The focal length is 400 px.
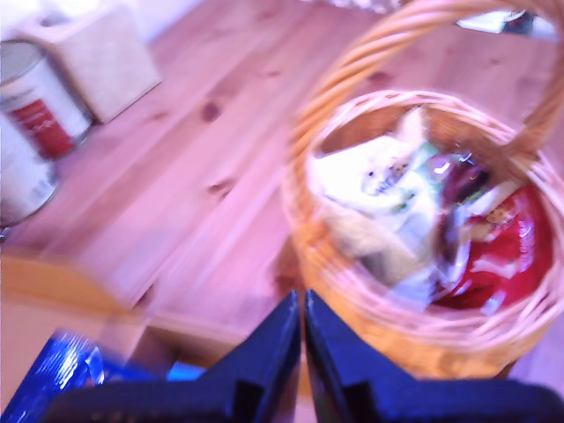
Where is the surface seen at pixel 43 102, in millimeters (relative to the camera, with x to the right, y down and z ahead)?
(-288, -134, 472)

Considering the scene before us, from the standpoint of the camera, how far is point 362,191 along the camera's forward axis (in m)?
0.272

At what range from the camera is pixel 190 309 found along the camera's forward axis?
373mm

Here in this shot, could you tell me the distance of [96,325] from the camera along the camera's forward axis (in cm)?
29.9

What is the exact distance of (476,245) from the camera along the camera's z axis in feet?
0.904

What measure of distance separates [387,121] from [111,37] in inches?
15.01

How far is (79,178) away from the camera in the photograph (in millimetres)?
498

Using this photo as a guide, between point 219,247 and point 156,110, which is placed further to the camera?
point 156,110

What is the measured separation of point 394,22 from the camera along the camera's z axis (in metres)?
0.159

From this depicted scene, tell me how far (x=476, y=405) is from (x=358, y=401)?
1.9 centimetres

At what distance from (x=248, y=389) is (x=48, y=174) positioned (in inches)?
19.88

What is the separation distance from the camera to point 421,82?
0.523 metres

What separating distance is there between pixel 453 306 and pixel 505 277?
0.037 m

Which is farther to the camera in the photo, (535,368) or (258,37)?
(258,37)

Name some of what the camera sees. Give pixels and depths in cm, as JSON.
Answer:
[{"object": "basket", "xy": [353, 292], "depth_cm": 23.8}, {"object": "white bag", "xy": [380, 193], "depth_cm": 27.5}]

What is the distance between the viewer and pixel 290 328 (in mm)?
104

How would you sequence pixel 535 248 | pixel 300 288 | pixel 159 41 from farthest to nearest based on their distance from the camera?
pixel 159 41
pixel 300 288
pixel 535 248

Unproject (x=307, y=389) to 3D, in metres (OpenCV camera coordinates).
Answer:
(0.016, 0.138, 0.317)
